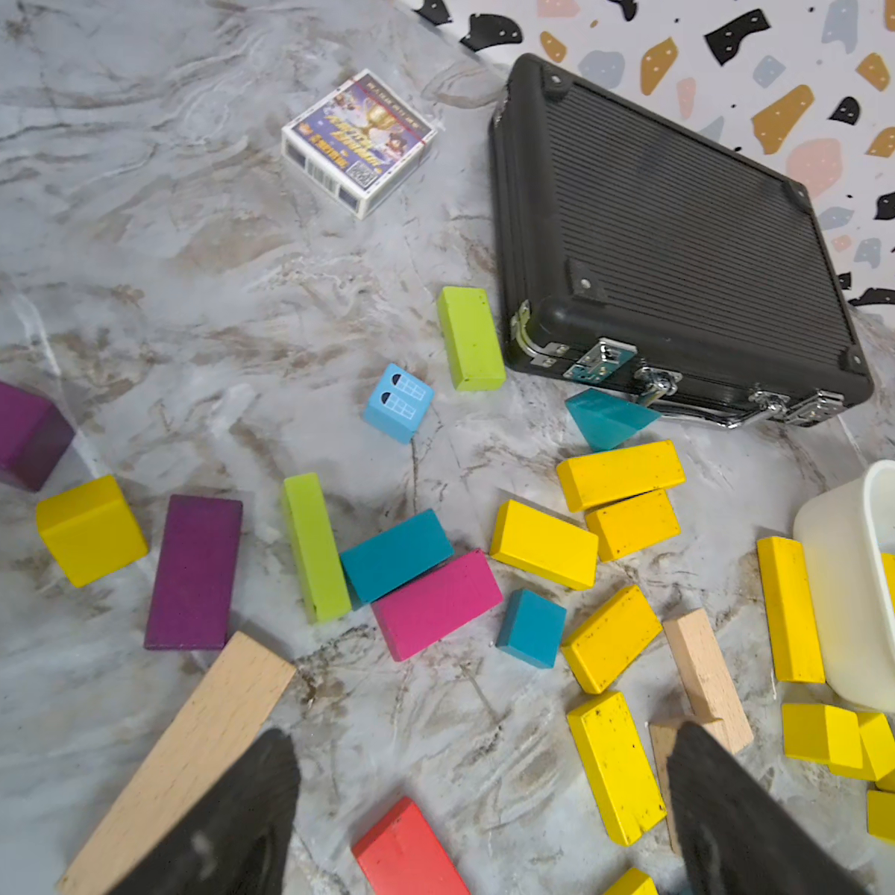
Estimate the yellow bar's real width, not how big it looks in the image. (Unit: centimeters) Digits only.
3.3
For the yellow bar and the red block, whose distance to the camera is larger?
yellow bar
